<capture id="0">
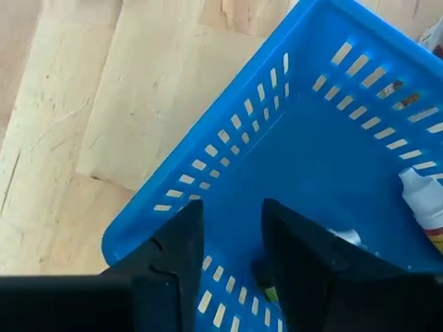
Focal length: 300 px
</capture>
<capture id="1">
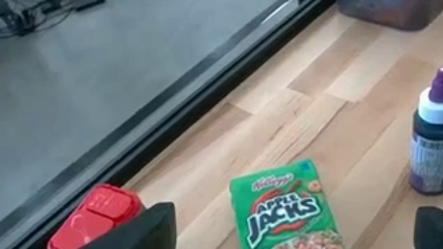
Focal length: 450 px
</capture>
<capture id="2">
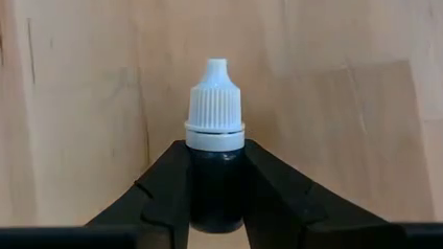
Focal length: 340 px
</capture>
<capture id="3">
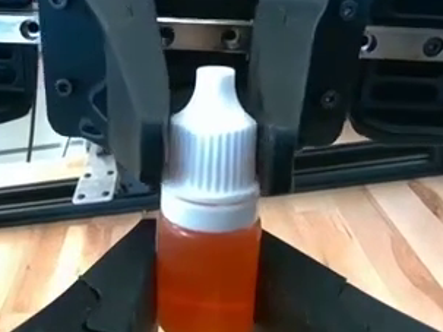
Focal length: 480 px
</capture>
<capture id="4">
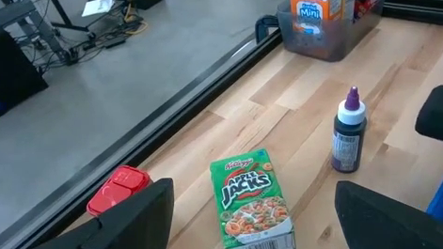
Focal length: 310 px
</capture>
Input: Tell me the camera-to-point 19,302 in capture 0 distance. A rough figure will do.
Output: 3 cm
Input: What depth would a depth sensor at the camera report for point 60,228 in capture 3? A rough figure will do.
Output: 55 cm
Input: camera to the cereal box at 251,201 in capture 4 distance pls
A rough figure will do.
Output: 33 cm
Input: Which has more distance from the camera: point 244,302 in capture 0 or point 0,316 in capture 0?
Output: Point 244,302 in capture 0
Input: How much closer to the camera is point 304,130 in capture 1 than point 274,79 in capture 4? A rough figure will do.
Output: 9 cm
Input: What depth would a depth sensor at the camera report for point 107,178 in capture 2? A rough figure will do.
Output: 12 cm
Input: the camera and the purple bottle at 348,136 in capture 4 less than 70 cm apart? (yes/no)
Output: Yes
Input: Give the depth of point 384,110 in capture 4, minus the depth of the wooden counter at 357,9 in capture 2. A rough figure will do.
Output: 33 cm
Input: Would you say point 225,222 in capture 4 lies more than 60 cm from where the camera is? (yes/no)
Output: No
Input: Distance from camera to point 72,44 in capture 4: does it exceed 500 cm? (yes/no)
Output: No
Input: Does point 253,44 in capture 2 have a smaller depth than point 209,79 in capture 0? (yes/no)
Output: Yes
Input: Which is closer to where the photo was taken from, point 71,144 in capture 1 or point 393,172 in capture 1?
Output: Point 393,172 in capture 1
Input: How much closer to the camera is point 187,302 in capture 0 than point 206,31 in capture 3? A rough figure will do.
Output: 7 cm
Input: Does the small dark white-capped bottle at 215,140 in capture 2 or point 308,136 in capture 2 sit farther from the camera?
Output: Point 308,136 in capture 2
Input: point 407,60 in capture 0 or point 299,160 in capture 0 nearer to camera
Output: Point 407,60 in capture 0
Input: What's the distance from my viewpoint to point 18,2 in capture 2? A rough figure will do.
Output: 12 cm
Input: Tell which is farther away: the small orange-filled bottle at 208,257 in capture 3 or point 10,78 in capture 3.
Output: Point 10,78 in capture 3
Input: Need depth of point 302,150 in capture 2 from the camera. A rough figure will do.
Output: 11 cm
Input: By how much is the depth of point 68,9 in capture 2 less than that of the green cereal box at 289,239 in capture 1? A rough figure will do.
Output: 21 cm
